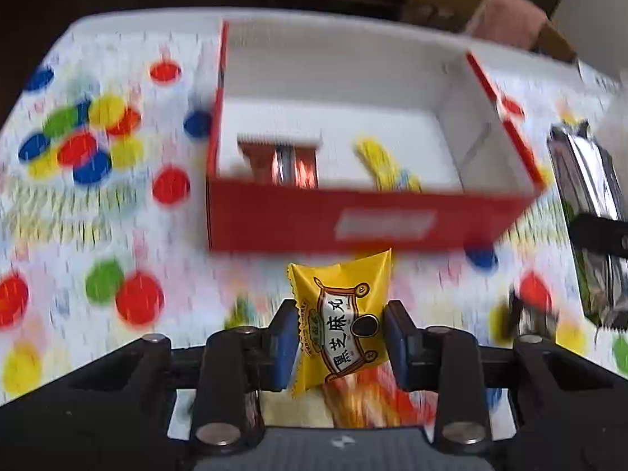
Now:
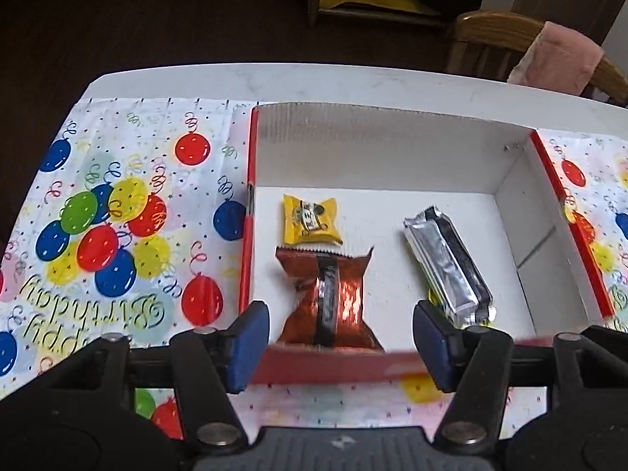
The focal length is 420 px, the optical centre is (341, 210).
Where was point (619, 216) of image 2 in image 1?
hidden
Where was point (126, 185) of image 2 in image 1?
[105, 100]
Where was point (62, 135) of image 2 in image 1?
[46, 65]
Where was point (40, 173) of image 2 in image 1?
[24, 94]
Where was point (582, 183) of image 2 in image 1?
[521, 115]
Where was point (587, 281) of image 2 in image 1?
[520, 162]
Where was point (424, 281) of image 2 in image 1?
[373, 176]
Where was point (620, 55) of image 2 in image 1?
[568, 28]
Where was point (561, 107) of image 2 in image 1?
[503, 55]
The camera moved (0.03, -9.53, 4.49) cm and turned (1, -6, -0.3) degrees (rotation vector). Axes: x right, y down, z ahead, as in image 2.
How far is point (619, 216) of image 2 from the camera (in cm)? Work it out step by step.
Match in image 1: hidden, so can't triangulate
Estimated depth ≈ 48.7 cm
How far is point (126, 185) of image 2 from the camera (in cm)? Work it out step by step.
Match in image 1: (105, 100)
Lens distortion: too large to triangulate
Estimated depth ≈ 40.5 cm
